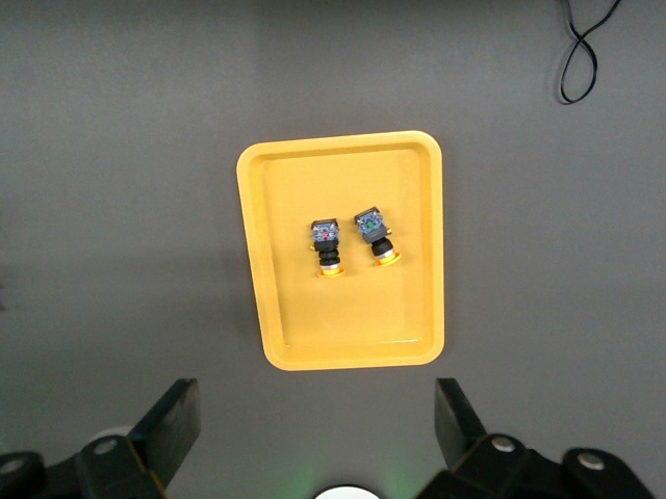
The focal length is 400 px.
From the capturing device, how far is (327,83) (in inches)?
20.58

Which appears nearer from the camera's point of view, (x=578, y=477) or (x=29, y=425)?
(x=578, y=477)

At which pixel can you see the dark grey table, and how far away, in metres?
(125, 156), 0.563 metres

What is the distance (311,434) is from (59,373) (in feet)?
1.425

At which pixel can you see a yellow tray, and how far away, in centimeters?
[344, 348], 61.9 centimeters

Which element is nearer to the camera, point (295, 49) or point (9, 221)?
point (295, 49)

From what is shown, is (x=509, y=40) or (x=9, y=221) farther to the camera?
(x=9, y=221)

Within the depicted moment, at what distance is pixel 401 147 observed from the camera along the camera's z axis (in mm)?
531

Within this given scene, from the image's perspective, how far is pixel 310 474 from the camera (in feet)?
2.288

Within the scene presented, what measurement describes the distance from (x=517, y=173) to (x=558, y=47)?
15.8 cm

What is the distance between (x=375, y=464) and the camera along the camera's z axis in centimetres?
68.4

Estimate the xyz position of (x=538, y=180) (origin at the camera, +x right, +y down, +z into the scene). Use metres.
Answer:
(0.273, -0.095, 0.541)

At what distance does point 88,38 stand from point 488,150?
547 millimetres

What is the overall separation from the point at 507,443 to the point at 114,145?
61.0cm

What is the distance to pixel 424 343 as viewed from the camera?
1.992 ft

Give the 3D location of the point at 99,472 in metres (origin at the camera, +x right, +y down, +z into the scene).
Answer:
(-0.056, 0.052, 0.094)

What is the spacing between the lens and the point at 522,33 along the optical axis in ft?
1.623

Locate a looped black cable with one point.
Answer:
(584, 58)

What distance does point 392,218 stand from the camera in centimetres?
56.5

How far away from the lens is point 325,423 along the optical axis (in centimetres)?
66.7
